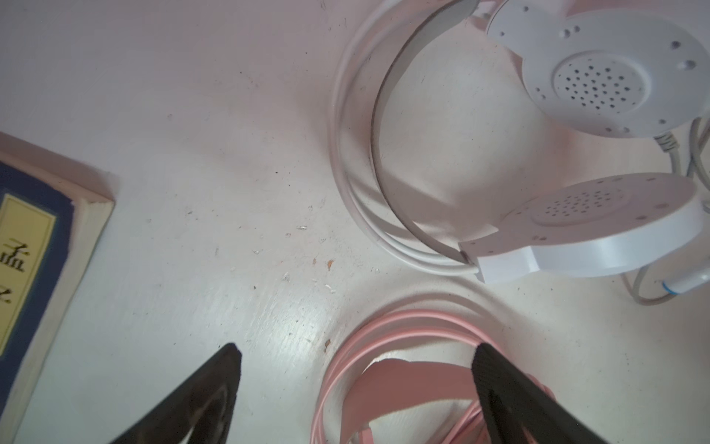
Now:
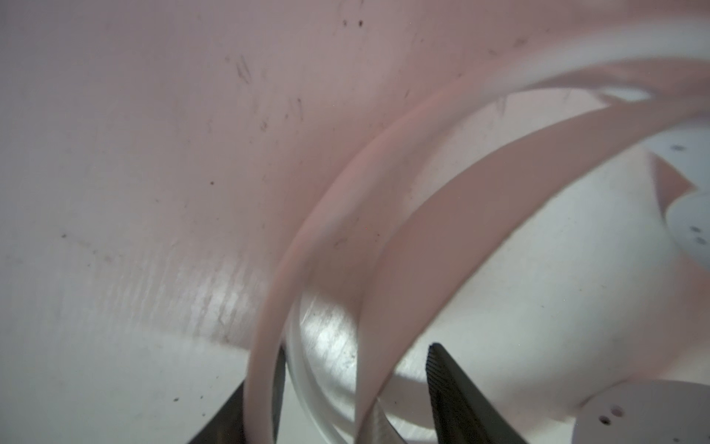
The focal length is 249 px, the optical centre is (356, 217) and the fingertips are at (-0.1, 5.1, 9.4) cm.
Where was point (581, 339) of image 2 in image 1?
[499, 164]
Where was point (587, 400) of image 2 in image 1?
[511, 211]
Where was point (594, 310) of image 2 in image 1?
[503, 145]
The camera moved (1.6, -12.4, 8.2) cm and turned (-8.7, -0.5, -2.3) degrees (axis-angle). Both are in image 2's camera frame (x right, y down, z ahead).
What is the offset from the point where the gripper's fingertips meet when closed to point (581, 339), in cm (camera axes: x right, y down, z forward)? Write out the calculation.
Match in image 1: (499, 164)
Lens distortion: small
Corrected for the turn = (499, 164) rotated by (8.7, 0.5, 2.3) degrees = (511, 129)
Disparity in y = 129 - 339 = -210 px
Pixels from centre = 129 - 217 = -88 px
Depth = (focal length * move down - pixels from centre * move ahead) / disparity = (249 * (-12.4) - (-88) * 8.2) / (-210) = (-3087.6 - (-721.6)) / (-210) = -2366 / (-210) = 11.3 cm
Right of the camera ≈ 10.3 cm
Down from the camera ≈ 5.2 cm
From the fingertips = (right, down, depth) - fingertips = (10.3, 5.2, 11.3) - (-0.1, 5.1, 9.4) = (10.4, 0.1, 1.9) cm
Between the fingers? no
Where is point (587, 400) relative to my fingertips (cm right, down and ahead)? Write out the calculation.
Match in image 1: (511, 211)
Lens distortion: small
Corrected for the turn = (511, 211) rotated by (8.7, 0.5, 2.3) degrees = (517, 179)
Disparity in y = 179 - 400 = -221 px
Pixels from centre = 179 - 217 = -38 px
Depth = (focal length * move down - pixels from centre * move ahead) / disparity = (249 * (-12.4) - (-38) * 8.2) / (-221) = (-3087.6 - (-311.6)) / (-221) = -2776 / (-221) = 12.6 cm
Right of the camera ≈ 11.8 cm
Down from the camera ≈ 8.7 cm
From the fingertips = (right, down, depth) - fingertips = (11.8, 8.7, 12.6) - (-0.1, 5.1, 9.4) = (11.9, 3.6, 3.2) cm
Between the fingers? no
